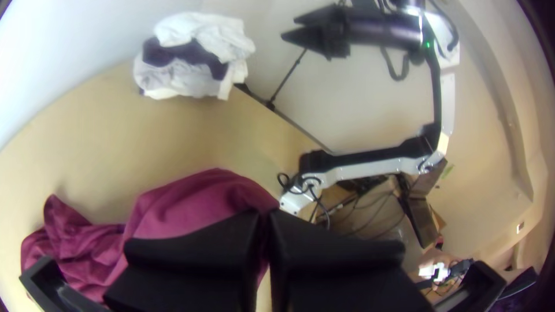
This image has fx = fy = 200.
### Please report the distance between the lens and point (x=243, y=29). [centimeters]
Roughly 49.0 centimeters.

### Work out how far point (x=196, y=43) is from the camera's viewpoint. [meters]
Roughly 0.399 meters.

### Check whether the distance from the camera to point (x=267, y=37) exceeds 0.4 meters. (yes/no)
Yes.

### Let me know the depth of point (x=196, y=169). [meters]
Roughly 0.421 meters.

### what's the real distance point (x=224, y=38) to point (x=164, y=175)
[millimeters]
Roughly 352 millimeters.

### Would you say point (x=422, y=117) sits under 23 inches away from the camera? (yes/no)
No.

